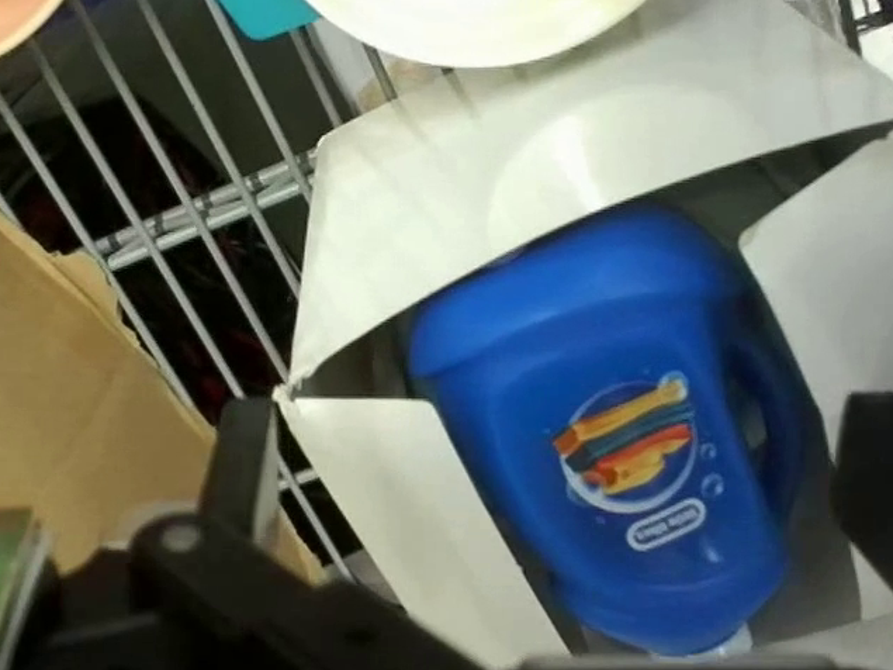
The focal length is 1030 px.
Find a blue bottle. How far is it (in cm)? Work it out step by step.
Pixel: (587, 349)
Edges: (529, 246), (752, 613)
Size in pixels = sqrt((752 - 529)**2 + (613 - 246)**2) = 429 px
True size ~ 9.5 cm
Distance = focal length * true size / size in pixels = 1030 * 9.5 / 429 = 22.8 cm
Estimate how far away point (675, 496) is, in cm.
21.8
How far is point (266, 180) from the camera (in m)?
0.354
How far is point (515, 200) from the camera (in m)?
0.239
